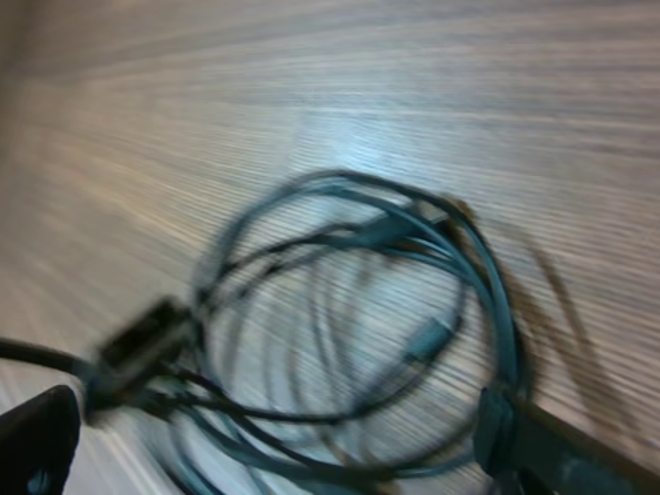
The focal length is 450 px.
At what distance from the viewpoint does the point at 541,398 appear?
0.158 m

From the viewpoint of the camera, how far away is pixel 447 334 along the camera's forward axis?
179 mm

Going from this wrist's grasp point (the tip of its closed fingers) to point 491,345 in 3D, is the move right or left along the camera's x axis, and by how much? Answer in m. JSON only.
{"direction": "right", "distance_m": 0.069}

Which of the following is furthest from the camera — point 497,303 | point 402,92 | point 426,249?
point 402,92

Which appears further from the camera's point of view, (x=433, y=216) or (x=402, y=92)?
(x=402, y=92)

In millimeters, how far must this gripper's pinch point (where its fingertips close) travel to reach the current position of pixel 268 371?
136

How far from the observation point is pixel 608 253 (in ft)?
0.510

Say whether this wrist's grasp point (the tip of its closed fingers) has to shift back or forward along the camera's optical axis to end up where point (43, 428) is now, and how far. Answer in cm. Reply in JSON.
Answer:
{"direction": "back", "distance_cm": 1.9}

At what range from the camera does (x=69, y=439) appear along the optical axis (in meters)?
0.086

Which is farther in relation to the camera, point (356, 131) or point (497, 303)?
point (356, 131)

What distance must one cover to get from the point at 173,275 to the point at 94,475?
155 millimetres

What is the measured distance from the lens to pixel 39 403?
0.075 meters

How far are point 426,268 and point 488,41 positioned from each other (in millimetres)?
99

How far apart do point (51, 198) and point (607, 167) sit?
46.0 centimetres

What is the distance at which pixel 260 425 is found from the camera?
222 mm

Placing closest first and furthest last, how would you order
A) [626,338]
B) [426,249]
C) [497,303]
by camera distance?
[626,338]
[497,303]
[426,249]

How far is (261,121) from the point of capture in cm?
26.4

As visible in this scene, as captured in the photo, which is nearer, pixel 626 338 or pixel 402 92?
pixel 626 338

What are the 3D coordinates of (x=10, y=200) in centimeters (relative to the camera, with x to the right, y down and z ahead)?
(-38.3, -5.7, 49.5)

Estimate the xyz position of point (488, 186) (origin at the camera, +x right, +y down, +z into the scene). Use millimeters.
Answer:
(62, -24, 182)

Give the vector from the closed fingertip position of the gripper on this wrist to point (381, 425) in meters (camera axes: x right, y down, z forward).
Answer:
(0.031, 0.039, 0.093)

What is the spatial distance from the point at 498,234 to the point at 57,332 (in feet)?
1.200

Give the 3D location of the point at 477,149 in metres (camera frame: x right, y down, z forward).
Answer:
(0.059, -0.040, 0.187)

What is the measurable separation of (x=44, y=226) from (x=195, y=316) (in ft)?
0.871

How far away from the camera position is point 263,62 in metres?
0.275

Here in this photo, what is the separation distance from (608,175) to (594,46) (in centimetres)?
5.0

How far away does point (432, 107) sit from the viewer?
202 millimetres
